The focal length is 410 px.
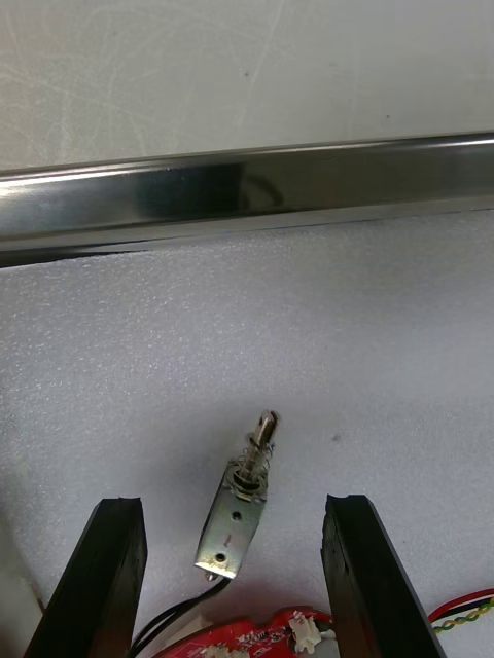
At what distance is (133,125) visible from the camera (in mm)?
97

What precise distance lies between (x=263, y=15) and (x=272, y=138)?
0.027 metres

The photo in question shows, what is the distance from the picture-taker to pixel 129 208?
0.246ft

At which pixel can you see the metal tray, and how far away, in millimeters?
(247,195), 78 millimeters

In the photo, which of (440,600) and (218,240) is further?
(440,600)

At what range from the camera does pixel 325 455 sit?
5.23 inches

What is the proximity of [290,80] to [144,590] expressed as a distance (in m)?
0.168

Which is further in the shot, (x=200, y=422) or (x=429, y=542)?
(x=429, y=542)

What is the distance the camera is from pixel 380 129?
10.4cm

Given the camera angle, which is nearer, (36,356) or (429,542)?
(36,356)

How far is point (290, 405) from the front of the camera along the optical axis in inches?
4.90

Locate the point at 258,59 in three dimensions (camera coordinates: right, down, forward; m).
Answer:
(0.005, -0.062, 0.096)

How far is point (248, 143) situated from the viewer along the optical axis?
10.1cm

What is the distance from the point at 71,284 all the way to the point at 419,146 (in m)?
0.087

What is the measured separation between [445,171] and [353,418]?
0.078m

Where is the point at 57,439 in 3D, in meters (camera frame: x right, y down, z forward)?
(-0.053, 0.035, 0.118)

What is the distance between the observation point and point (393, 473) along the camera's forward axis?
0.139 m

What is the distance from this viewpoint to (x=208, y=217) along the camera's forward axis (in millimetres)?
78
